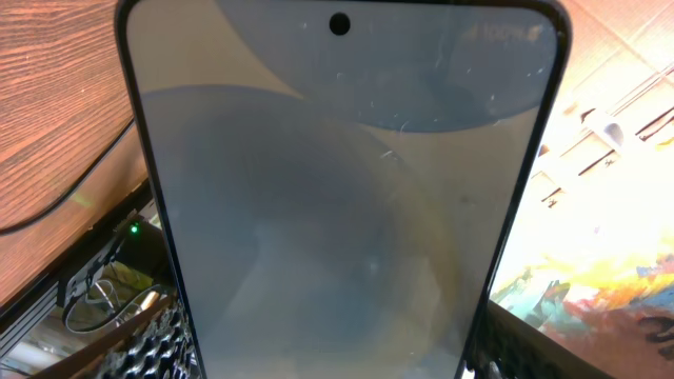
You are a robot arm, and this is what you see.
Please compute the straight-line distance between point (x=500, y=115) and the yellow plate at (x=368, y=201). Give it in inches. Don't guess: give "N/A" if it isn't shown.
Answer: N/A
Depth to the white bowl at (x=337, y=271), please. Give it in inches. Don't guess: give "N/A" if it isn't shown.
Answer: N/A
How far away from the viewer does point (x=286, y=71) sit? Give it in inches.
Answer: 2.4 inches or so.
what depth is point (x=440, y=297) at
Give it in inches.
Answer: That's 3.1 inches.
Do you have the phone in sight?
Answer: Yep.
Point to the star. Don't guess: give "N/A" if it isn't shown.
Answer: N/A
